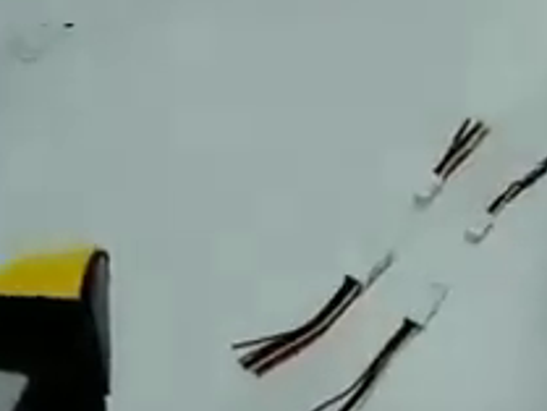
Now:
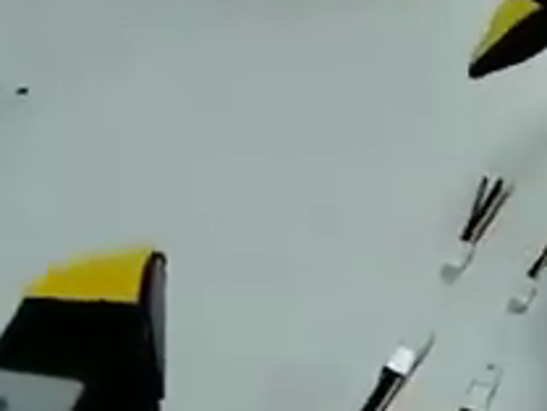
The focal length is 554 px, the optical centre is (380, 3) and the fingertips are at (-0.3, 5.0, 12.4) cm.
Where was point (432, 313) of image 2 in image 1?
[396, 234]
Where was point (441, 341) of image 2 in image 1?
[399, 259]
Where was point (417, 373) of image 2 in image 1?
[375, 284]
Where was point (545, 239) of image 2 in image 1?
[509, 180]
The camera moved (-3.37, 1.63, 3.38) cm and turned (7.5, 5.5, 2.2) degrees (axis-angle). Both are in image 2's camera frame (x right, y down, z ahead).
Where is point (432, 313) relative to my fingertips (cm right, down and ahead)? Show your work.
Same point in image 1: (396, 234)
Lens distortion: large, but it mostly cancels out here
With the camera's turn undone = (396, 234) rotated by (-7.5, -5.5, -2.2) degrees = (353, 325)
Disparity in x = 353 - 432 = -79 px
Pixels from centre = 353 - 380 = -27 px
Depth = (focal length * move right - pixels from centre * move ahead) / disparity = (554 * (-3.37) - (-27) * 3.38) / (-79) = (-1866.98 - (-91.26)) / (-79) = -1775.72 / (-79) = 22.5 cm
Right of the camera: about 2.4 cm
Down from the camera: about 14.3 cm
From the fingertips = (right, down, depth) - fingertips = (2.4, 14.3, 22.5) - (-0.3, 5.0, 12.4) = (2.7, 9.3, 10.1) cm
Between the fingers? no
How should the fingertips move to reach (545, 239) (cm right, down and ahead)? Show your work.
Same point in image 1: (509, 180)
Lens distortion: too large to triangulate
Depth: about 25.8 cm
Right of the camera: about 8.5 cm
Down from the camera: about 12.2 cm
From the fingertips = (right, down, depth) - fingertips = (8.5, 12.2, 25.8) - (-0.3, 5.0, 12.4) = (8.8, 7.2, 13.4) cm
Between the fingers? no
